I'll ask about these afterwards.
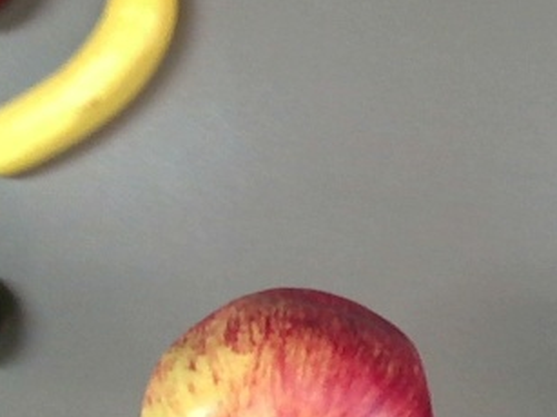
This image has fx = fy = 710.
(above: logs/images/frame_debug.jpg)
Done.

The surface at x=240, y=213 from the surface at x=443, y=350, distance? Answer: 15.6 centimetres
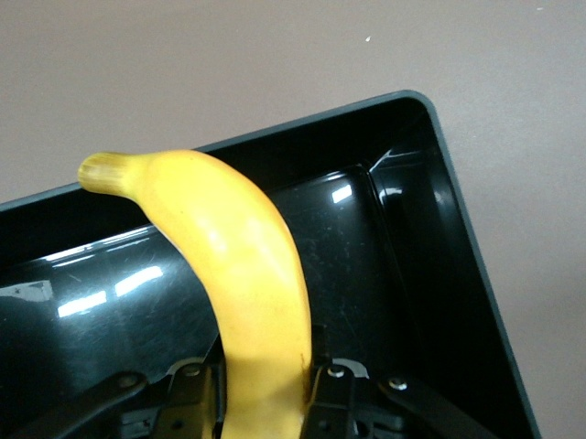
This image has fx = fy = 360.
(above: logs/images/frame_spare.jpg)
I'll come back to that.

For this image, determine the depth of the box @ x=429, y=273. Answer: 21.4 centimetres
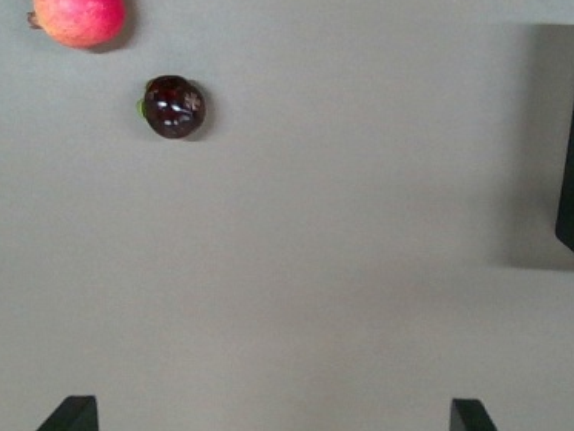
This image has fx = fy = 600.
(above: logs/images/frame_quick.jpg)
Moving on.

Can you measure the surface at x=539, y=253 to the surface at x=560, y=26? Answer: 23.4 centimetres
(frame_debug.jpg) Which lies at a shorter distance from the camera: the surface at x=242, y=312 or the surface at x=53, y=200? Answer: the surface at x=242, y=312
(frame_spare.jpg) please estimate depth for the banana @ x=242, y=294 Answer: 12.0 centimetres
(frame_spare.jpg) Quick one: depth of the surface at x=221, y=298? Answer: 12.3 centimetres
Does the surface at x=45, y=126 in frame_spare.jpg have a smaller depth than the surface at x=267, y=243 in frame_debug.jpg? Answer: yes
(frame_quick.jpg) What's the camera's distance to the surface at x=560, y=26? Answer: 58.2 centimetres
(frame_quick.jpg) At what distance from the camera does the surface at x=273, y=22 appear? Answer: 59.2 centimetres
